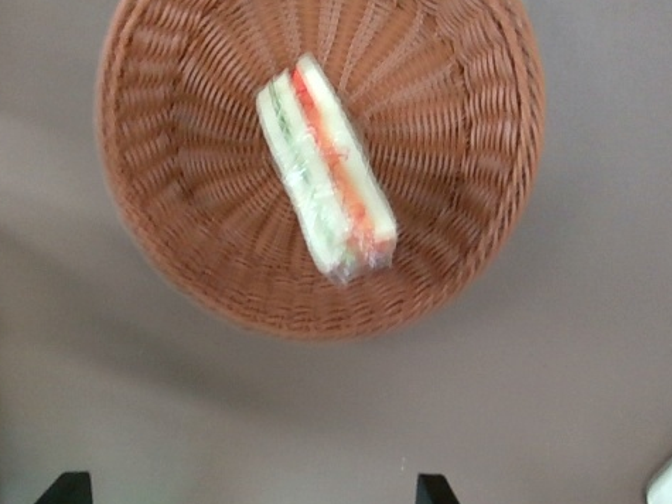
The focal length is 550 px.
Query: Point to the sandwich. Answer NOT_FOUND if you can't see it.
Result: [323, 186]
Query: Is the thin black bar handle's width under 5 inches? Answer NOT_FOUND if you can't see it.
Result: NOT_FOUND
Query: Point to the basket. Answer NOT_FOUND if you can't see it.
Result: [184, 128]
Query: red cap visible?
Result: no
